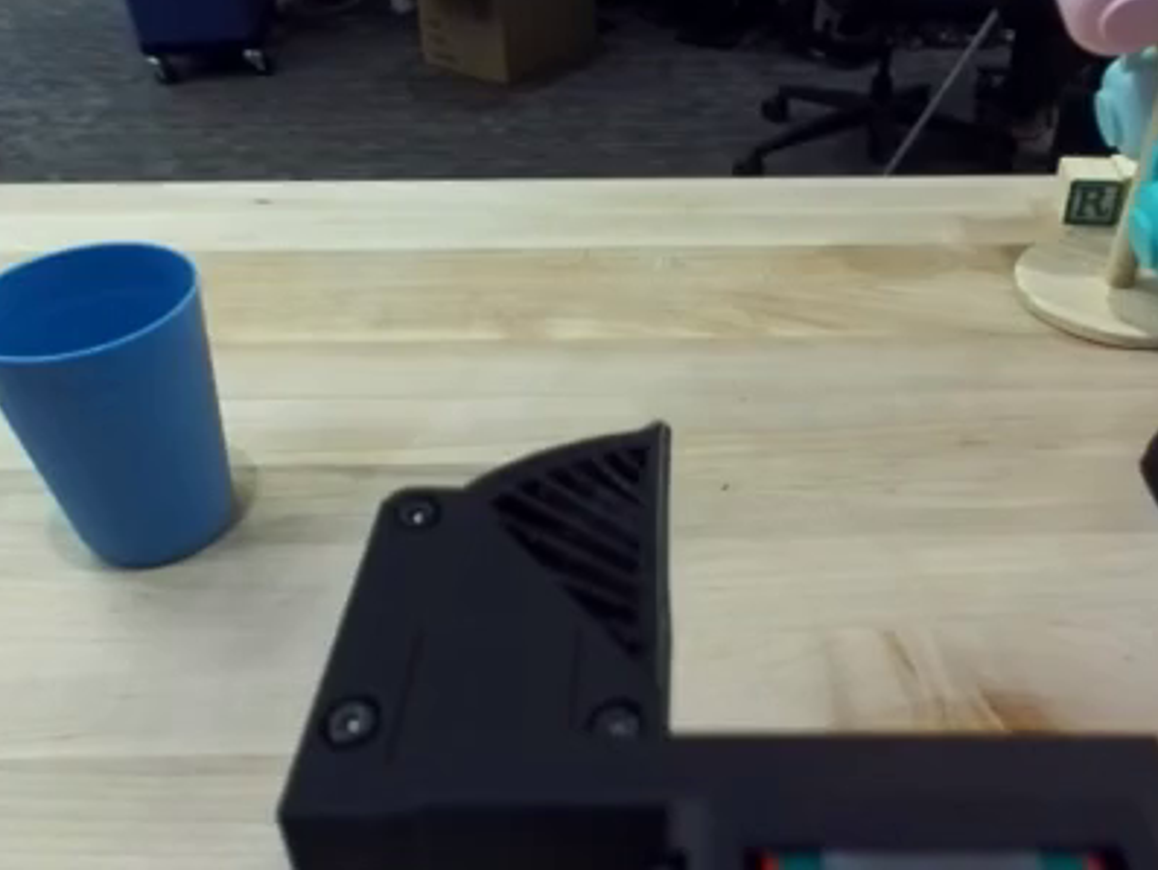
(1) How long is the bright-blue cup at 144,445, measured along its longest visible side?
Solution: 0.117 meters
